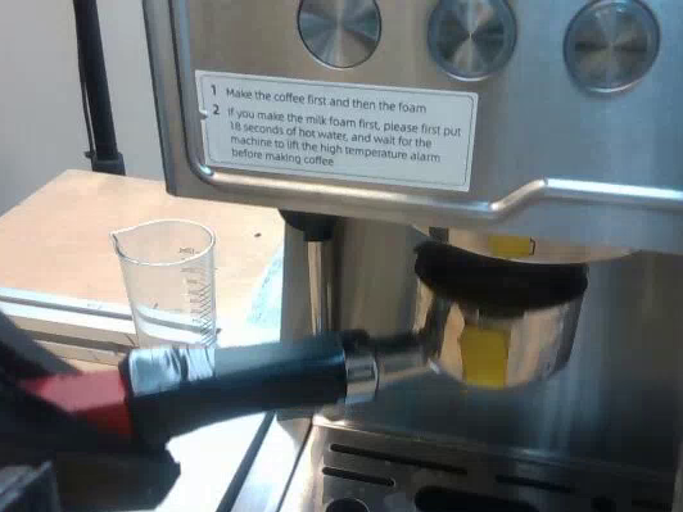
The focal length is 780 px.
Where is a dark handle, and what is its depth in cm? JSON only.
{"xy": [254, 372], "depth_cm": 26.0}
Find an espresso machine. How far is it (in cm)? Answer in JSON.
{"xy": [447, 77], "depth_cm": 18.3}
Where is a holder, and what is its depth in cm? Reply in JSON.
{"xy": [498, 336], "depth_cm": 25.0}
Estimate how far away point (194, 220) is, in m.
0.70
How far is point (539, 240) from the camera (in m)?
0.21
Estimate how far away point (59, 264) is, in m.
0.63
